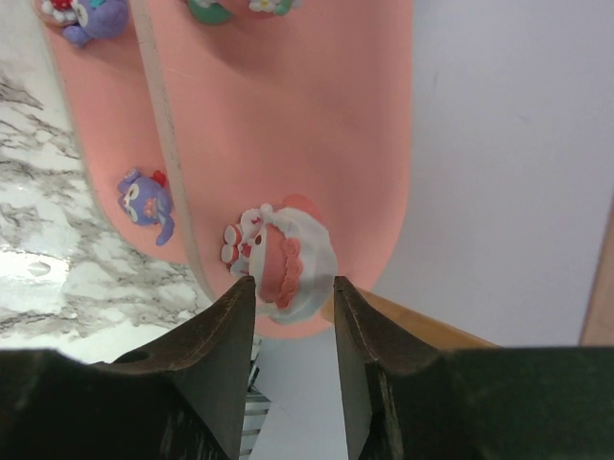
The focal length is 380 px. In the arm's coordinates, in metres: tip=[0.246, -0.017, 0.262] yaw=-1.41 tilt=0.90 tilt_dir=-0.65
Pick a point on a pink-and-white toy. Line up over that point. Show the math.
Pink-and-white toy: at (280, 246)
Going straight down, the gripper lands at: (276, 273)
Offset right in the picture ≈ 0.005 m
Offset up in the picture ≈ 0.009 m
Picture right, in the arm's axes = (cos(yaw), sin(yaw)) = (cos(-1.41), sin(-1.41)) = (0.160, -0.987)
Picture up, in the arm's axes = (-sin(yaw), cos(yaw)) = (0.987, 0.160)
Move = offset right · picture right + offset up · picture up = 0.005 · (0.160, -0.987) + 0.009 · (0.987, 0.160) = (0.010, -0.003) m
New position = tip + move = (0.246, -0.017) + (0.010, -0.003) = (0.256, -0.020) m
Length of the move = √(0.010² + (-0.003)²) = 0.010 m
Lined up to begin with (within 0.02 m)? 0.010 < 0.02, so yes
